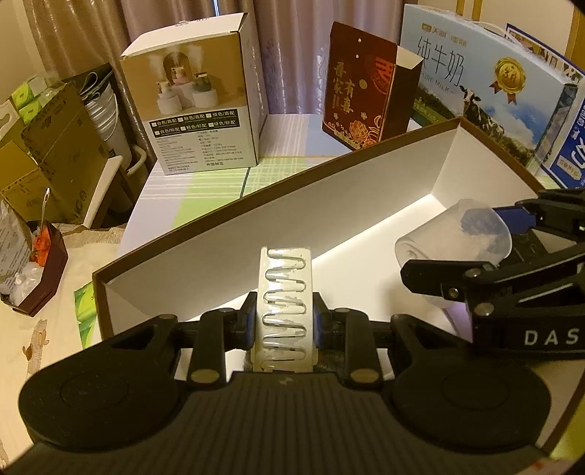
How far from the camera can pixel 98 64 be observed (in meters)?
0.95

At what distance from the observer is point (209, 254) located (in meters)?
0.18

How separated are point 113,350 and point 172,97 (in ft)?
0.90

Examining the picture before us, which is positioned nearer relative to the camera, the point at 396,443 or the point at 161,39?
the point at 396,443

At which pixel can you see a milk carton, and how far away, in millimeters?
(486, 80), 240 millimeters

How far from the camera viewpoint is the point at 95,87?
0.80 metres

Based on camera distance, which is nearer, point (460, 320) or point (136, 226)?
point (460, 320)

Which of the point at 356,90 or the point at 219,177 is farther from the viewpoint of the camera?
the point at 219,177

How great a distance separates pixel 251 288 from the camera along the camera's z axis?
0.25m

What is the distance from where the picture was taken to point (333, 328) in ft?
0.33

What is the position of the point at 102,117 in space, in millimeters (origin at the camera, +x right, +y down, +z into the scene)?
(-792, -494, 909)

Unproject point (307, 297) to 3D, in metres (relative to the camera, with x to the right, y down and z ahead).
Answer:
(0.010, 0.032, 0.129)

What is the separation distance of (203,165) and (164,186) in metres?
0.06

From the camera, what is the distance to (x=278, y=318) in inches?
4.89

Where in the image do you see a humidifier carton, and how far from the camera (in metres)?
(193,102), 0.264 metres

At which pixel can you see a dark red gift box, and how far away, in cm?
(361, 87), 27.8 cm

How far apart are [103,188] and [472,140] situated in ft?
3.63

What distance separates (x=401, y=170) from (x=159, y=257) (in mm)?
210

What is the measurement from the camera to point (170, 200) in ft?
1.07

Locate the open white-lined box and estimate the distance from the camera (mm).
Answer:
[329,197], 204 mm

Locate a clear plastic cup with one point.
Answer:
(453,238)

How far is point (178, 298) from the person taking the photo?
198 mm
